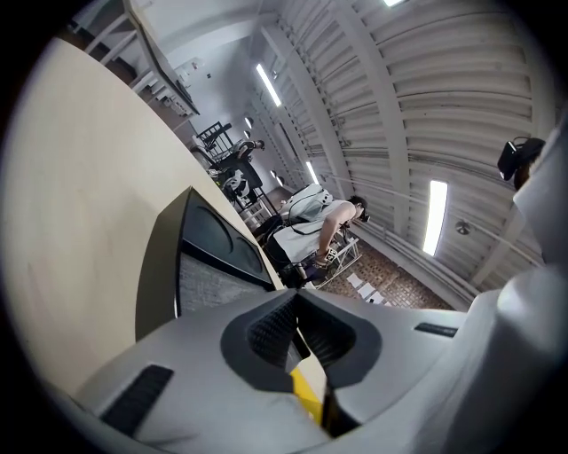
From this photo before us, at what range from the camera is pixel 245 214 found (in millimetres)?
3319

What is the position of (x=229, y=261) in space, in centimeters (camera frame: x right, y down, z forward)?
(-8.5, 5.2, 16.1)

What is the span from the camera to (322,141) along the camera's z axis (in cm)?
271.4

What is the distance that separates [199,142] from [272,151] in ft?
8.069

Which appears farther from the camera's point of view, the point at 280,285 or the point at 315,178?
the point at 315,178

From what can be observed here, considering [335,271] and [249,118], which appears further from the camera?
[249,118]

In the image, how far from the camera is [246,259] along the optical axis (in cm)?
21.4

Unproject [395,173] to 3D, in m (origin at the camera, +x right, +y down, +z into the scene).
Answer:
(1.525, -0.730, 1.672)

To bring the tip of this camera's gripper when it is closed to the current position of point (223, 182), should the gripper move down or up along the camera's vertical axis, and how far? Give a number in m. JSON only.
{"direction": "up", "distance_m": 0.412}

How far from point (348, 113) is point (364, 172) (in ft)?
4.173

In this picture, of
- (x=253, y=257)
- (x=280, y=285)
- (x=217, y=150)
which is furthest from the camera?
(x=217, y=150)

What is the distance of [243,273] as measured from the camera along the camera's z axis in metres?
0.180

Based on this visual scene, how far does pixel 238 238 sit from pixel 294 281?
6.416ft

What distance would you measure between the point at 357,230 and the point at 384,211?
94.2 centimetres

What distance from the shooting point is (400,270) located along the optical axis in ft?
7.397

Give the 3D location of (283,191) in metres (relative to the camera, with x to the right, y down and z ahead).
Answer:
(-0.399, -1.105, 4.883)

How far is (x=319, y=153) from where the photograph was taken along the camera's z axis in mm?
3792

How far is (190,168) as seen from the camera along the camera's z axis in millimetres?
380

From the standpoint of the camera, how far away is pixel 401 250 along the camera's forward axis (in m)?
2.304

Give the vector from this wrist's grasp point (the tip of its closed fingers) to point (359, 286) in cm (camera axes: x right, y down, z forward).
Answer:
(139.2, 135.0, 241.3)

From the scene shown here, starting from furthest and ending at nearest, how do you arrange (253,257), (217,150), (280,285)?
(217,150), (280,285), (253,257)

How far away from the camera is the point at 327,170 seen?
156.40 inches

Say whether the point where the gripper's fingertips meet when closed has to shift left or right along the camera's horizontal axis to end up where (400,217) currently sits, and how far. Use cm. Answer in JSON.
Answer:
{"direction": "right", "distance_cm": 198.3}

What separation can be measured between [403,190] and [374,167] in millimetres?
803

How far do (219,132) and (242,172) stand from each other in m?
4.192

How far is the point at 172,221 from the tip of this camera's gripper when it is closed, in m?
0.154
